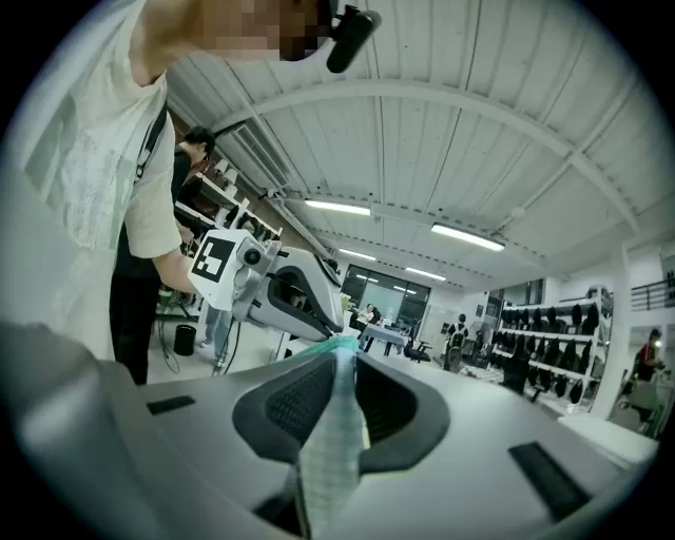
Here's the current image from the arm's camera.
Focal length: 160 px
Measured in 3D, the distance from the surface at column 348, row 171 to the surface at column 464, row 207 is 6 ft.
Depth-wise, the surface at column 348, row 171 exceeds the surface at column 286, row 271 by 7 ft.
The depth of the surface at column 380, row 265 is 17 ft.
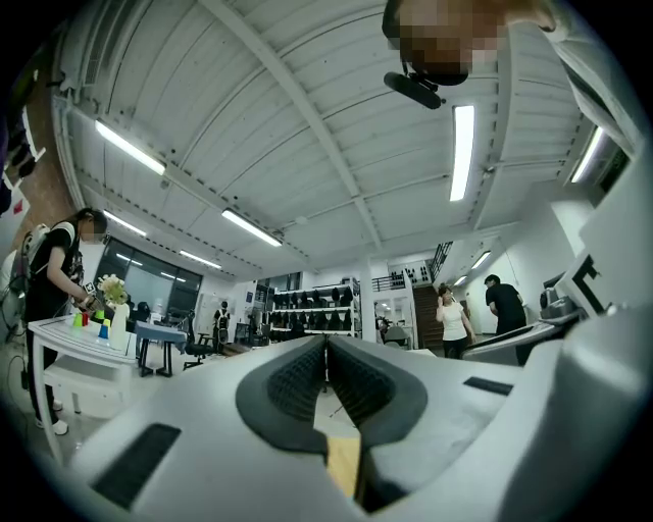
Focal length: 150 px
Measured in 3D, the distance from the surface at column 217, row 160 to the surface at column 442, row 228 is 14 ft.
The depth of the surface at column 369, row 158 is 5 ft.
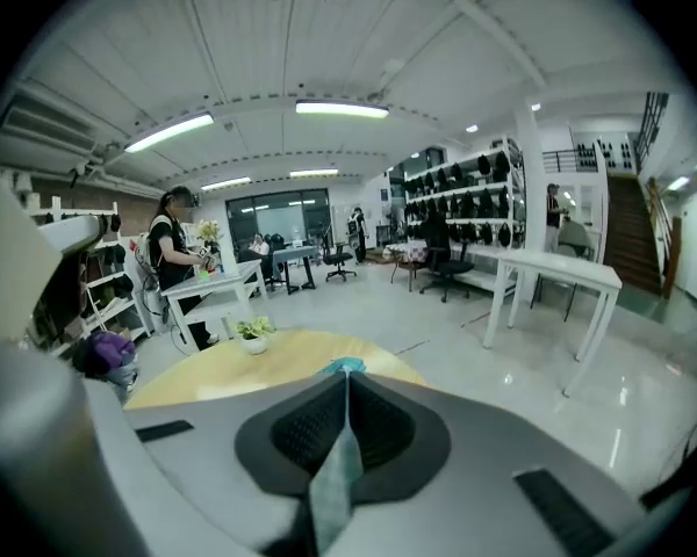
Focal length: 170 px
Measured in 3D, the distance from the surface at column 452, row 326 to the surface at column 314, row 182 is 17 ft.
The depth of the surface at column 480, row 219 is 6 ft.
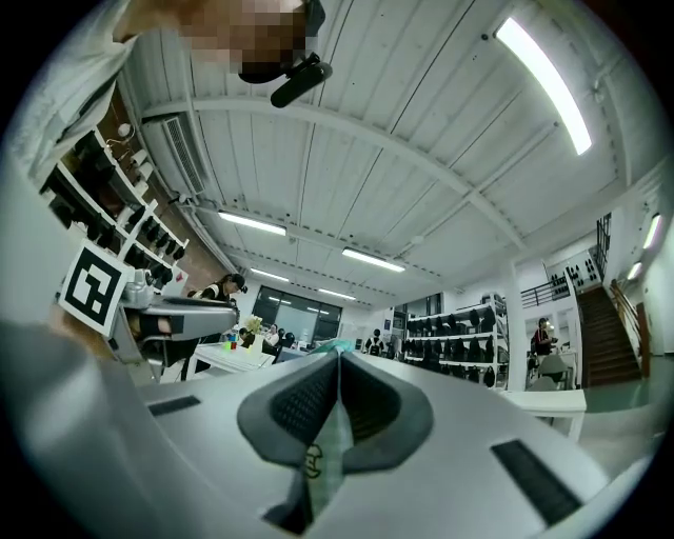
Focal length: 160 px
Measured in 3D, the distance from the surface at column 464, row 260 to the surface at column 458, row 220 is 4 ft.
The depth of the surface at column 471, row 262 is 9 ft.
